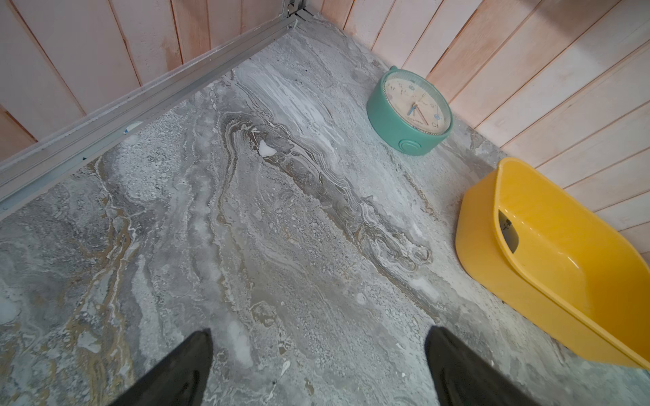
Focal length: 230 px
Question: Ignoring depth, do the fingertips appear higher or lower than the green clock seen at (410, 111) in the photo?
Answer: The fingertips are lower in the photo.

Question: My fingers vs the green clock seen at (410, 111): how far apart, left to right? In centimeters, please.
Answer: Approximately 12.7 centimeters to the right.

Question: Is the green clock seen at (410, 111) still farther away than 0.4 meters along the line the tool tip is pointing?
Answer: No

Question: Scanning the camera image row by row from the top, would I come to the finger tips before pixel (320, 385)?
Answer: Yes.

